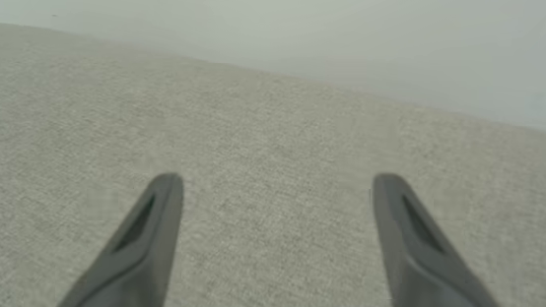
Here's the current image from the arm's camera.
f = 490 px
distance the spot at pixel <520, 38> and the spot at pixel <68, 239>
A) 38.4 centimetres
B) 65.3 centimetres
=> A) 38.4 centimetres
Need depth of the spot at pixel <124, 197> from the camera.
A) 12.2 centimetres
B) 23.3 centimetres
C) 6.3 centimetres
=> B) 23.3 centimetres
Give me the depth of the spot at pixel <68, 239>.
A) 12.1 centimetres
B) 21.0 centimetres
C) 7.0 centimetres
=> B) 21.0 centimetres
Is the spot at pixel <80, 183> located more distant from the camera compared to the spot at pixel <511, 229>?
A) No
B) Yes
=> B) Yes
